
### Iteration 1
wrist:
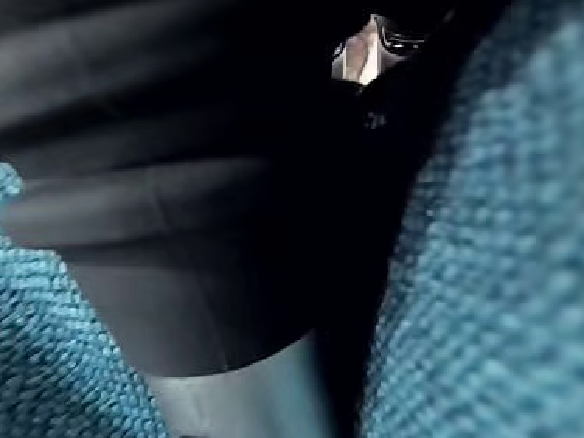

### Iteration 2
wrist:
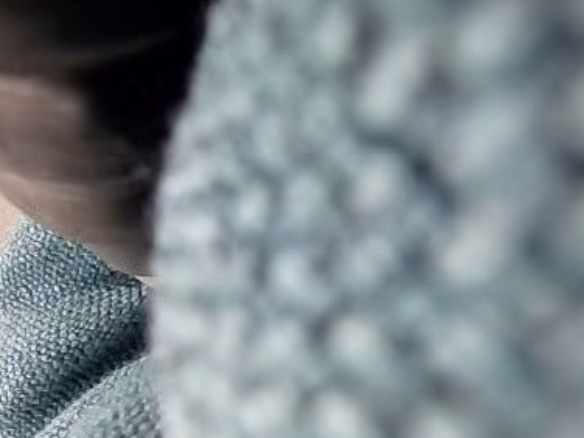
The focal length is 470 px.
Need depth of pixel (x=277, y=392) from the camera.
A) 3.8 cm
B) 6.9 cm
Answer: A) 3.8 cm
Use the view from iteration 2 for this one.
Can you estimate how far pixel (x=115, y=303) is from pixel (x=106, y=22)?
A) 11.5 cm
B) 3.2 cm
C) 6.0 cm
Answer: C) 6.0 cm
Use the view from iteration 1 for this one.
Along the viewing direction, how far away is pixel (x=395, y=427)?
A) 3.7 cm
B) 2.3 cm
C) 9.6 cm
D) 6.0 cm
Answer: D) 6.0 cm
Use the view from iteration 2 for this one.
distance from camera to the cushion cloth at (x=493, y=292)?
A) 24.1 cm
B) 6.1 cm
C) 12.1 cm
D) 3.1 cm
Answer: D) 3.1 cm
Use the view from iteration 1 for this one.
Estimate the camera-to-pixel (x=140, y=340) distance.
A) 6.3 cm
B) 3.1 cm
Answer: A) 6.3 cm
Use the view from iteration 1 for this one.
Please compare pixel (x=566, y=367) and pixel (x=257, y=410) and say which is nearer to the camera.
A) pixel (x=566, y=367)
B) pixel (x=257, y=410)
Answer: A) pixel (x=566, y=367)
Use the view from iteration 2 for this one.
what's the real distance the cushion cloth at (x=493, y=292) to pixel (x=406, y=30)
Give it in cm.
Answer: 2.0 cm
